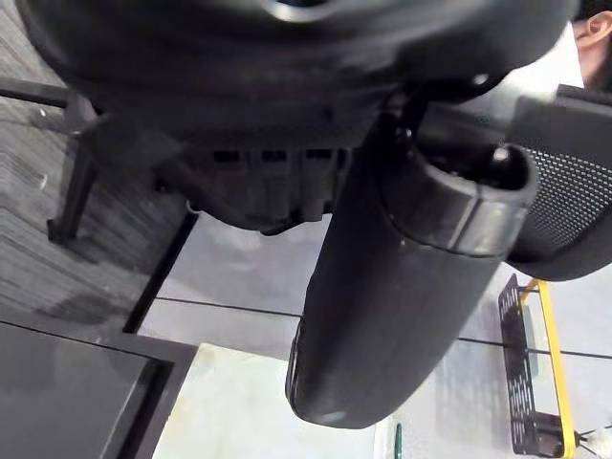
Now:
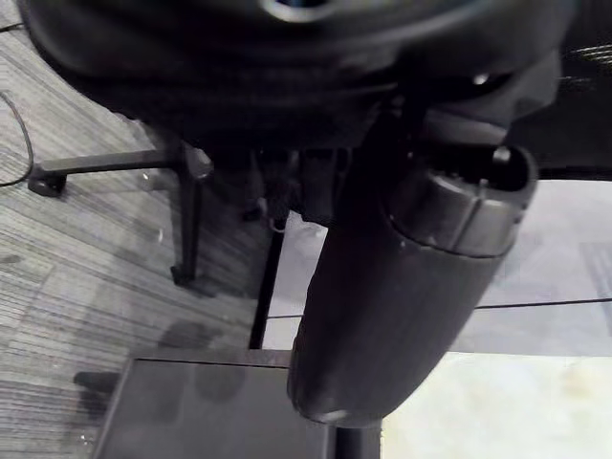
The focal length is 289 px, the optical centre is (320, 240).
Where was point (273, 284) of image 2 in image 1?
[172, 263]
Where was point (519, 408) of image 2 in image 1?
[278, 407]
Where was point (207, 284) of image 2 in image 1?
[92, 248]
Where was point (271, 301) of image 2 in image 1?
[164, 281]
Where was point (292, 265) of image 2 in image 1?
[199, 248]
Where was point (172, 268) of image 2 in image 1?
[49, 221]
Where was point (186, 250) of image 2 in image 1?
[70, 204]
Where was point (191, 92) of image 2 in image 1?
on the gripper
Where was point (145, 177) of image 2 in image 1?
[43, 113]
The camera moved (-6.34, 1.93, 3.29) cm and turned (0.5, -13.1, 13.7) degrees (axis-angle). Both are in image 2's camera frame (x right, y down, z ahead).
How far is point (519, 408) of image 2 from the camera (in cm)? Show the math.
In image 1: (278, 407)
Lens distortion: small
Without the rotation = (278, 407) rotated by (-0.5, 13.1, -13.7) degrees = (385, 409)
Parallax in x = 385 - 519 = -134 px
Pixels from centre = 385 - 320 = 65 px
Depth = (focal length · move right - pixels from centre · move ahead) / parallax = (289 · (-6.34) - 65 · 3.29) / (-134) = (-1832.26 - 213.85) / (-134) = -2046.11 / (-134) = 15.3 cm
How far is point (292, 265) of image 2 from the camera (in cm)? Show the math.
In image 1: (199, 248)
Lens distortion: small
Without the rotation = (199, 248) rotated by (-0.5, 13.1, -13.7) degrees = (276, 269)
Parallax in x = 276 - 292 = -16 px
Pixels from centre = 276 - 320 = -44 px
Depth = (focal length · move right - pixels from centre · move ahead) / parallax = (289 · (-6.34) - (-44) · 3.29) / (-16) = (-1832.26 - (-144.76)) / (-16) = -1687.5 / (-16) = 105.5 cm
